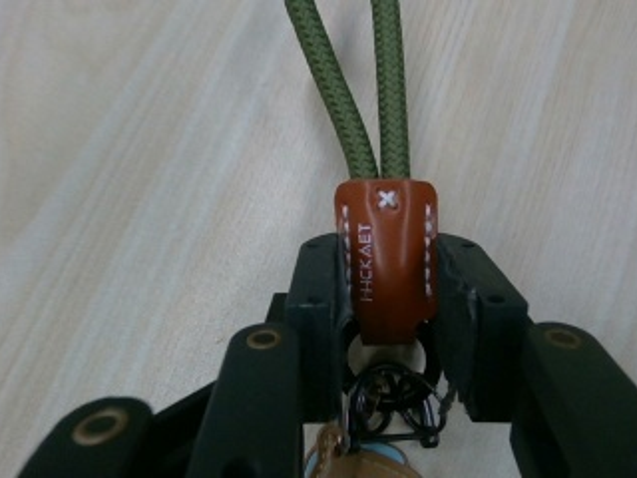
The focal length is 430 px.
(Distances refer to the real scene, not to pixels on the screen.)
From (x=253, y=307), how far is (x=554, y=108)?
10.8cm

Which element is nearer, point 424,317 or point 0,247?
point 424,317

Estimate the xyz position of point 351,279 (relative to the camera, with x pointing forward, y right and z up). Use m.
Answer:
(0.099, 0.008, -0.009)

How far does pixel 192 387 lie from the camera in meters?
0.117

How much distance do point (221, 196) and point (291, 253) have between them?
0.027m

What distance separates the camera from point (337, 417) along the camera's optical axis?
0.261 feet

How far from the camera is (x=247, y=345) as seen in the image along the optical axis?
0.070m

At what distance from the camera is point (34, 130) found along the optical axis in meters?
0.136

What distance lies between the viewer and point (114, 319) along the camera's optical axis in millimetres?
122

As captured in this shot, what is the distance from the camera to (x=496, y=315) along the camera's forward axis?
71 millimetres

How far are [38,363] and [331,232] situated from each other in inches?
3.41

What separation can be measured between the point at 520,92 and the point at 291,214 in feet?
0.261

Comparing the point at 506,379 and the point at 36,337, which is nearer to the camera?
the point at 506,379

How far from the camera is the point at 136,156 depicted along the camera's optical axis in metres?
0.132

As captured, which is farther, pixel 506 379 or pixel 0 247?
pixel 0 247

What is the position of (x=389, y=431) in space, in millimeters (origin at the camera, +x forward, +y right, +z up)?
(93, 16, -42)

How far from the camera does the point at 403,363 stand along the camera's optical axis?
9.8 cm

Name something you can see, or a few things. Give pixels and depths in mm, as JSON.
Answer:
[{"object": "keychain", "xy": [385, 261], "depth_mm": 96}]
